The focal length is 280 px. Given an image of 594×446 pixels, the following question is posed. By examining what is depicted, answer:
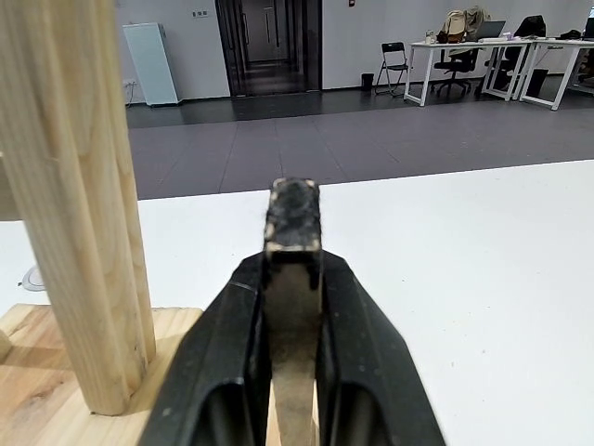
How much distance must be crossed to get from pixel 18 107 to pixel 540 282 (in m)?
0.287

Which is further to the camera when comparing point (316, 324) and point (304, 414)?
point (304, 414)

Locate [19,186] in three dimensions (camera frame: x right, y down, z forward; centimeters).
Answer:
(-6.7, -1.3, 6.8)

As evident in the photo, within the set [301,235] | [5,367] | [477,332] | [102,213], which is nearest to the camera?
[301,235]

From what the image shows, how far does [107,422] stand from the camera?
103mm

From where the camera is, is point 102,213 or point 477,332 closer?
point 102,213

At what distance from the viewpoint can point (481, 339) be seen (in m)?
0.172

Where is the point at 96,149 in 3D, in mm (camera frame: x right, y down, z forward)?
(-54, -25, 78)

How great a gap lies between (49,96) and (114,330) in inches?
2.99

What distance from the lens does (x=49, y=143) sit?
0.066m

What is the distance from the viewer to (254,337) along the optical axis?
6.1 cm

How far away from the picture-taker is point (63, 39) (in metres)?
0.061

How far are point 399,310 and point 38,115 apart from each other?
0.648 feet

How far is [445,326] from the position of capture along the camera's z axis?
0.181m

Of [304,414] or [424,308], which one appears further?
[424,308]

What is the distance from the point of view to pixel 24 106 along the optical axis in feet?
0.199

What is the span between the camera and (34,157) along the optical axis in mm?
66

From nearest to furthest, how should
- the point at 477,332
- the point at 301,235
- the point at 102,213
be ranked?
1. the point at 301,235
2. the point at 102,213
3. the point at 477,332

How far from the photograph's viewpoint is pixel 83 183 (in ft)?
0.249

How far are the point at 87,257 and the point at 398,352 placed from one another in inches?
3.46

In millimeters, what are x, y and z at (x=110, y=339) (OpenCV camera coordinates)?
(-65, 35, 100)
